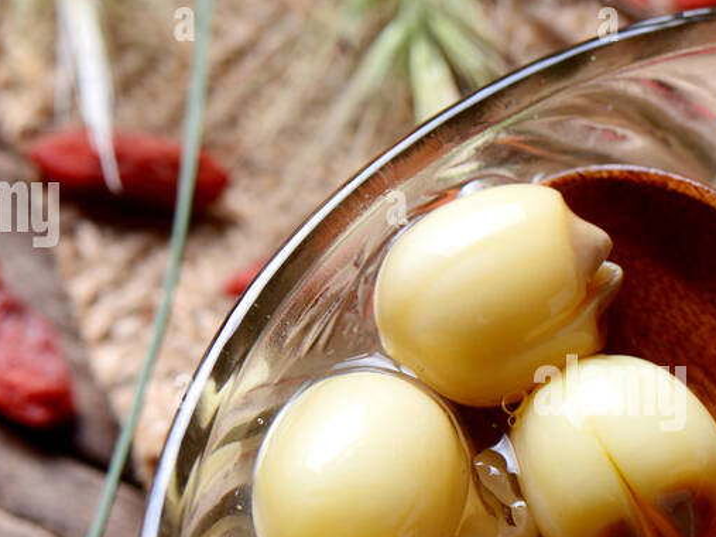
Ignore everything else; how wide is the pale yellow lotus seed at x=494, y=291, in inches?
approx. 0.5 inches
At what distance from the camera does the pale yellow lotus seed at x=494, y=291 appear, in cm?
approx. 14.1 centimeters
